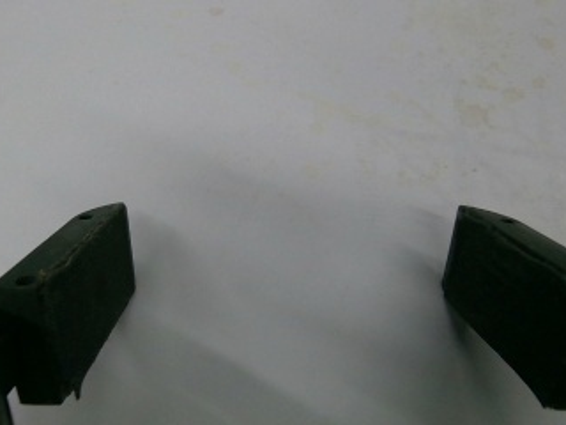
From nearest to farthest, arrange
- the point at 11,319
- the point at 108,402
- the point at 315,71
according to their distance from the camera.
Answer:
the point at 11,319 < the point at 108,402 < the point at 315,71

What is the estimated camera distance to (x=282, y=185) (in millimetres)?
119

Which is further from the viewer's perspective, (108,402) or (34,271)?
(108,402)

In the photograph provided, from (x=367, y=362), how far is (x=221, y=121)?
85mm

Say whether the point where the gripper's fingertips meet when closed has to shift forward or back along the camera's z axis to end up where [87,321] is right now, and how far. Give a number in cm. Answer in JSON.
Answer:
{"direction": "back", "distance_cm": 4.4}

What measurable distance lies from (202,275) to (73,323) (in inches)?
1.69

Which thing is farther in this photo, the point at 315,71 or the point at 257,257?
the point at 315,71

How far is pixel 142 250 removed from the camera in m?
0.107

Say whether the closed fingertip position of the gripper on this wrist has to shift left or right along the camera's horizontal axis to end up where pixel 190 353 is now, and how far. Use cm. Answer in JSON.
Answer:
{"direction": "left", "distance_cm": 2.4}

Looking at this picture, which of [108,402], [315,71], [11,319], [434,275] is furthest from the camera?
[315,71]

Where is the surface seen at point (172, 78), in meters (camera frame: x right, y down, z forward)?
(-0.040, -0.048, 0.135)

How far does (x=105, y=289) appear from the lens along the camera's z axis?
76mm

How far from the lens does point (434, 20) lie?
15.6 centimetres

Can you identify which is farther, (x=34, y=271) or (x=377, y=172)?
(x=377, y=172)

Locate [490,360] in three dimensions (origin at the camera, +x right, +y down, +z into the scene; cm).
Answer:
(4.8, 3.4, 9.2)

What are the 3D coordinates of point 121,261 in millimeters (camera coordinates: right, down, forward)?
(-36, 11, 82)

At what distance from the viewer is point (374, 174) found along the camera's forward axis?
0.123 metres

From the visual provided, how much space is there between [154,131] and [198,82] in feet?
0.084

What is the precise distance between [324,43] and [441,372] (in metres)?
0.117

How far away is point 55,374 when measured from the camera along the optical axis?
61 mm

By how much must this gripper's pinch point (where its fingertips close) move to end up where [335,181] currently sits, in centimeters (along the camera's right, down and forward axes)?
(1.5, -1.6, 0.8)

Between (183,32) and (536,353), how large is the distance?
14.6cm

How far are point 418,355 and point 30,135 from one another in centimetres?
13.4

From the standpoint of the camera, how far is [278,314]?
102 millimetres

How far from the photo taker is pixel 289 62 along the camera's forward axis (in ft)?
0.464

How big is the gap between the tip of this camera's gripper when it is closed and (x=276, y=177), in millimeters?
19

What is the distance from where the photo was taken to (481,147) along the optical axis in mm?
130
